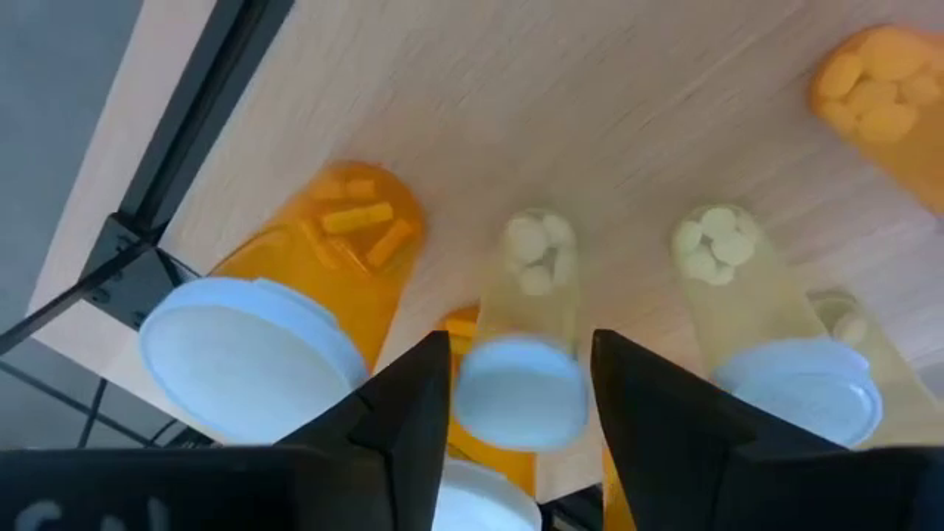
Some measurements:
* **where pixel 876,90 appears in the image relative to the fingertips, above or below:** above
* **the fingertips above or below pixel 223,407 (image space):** above
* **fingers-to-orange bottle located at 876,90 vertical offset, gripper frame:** 0.057 metres up
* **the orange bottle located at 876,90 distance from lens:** 0.097 metres
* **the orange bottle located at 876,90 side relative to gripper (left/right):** right
